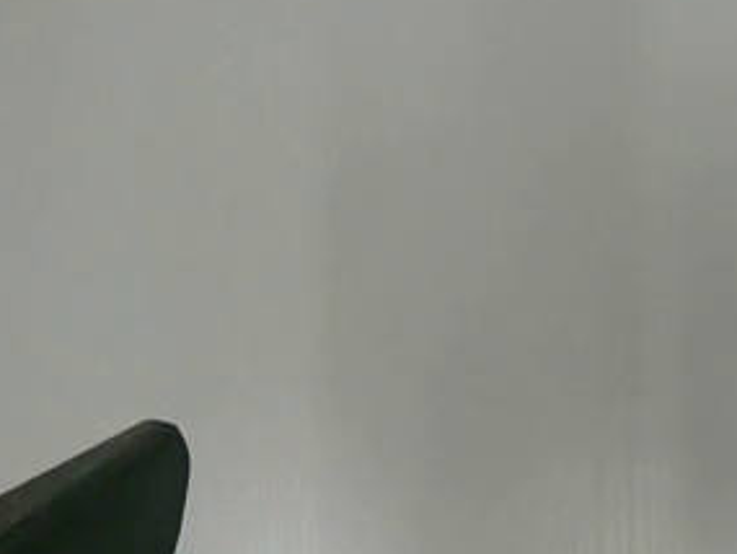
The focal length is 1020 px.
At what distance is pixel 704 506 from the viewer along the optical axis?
0.329 metres

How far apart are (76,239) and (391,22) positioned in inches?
6.63

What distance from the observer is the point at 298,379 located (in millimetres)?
403

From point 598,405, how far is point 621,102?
0.111m

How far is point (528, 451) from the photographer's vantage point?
35.8cm

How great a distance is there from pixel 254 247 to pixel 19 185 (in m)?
0.129

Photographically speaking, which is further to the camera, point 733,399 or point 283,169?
point 283,169

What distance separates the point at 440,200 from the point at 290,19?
0.109 m

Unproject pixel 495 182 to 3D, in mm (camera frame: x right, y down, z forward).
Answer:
(48, -36, 382)

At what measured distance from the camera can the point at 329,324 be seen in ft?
1.319

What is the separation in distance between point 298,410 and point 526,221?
11.5cm

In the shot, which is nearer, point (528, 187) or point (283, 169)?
point (528, 187)

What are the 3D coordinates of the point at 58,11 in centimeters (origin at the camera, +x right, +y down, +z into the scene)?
(-14.1, -12.2, 49.2)

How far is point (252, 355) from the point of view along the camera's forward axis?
0.414m

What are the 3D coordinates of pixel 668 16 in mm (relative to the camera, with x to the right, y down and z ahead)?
(111, -96, 365)

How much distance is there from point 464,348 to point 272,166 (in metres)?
0.114

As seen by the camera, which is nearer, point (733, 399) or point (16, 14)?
point (733, 399)

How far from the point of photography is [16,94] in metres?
0.493

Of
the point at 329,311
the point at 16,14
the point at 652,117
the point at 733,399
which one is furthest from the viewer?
the point at 16,14

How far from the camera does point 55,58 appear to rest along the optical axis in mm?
487

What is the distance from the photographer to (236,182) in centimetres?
43.2

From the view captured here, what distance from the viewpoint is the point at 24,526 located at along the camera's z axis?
10.6 cm

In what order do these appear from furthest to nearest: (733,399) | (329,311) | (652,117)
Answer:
(329,311) → (652,117) → (733,399)
